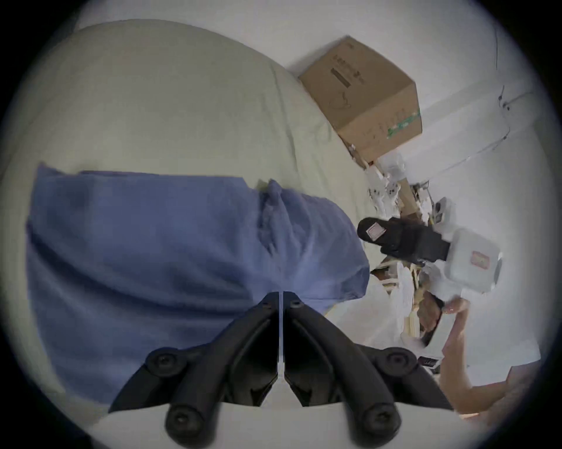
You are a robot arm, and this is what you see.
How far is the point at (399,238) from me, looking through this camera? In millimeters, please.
169mm.
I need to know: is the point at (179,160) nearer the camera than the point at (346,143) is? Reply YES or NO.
YES.
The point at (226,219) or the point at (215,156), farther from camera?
The point at (215,156).
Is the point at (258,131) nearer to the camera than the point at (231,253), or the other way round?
The point at (231,253).
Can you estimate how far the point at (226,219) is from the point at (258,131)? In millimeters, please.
185mm.
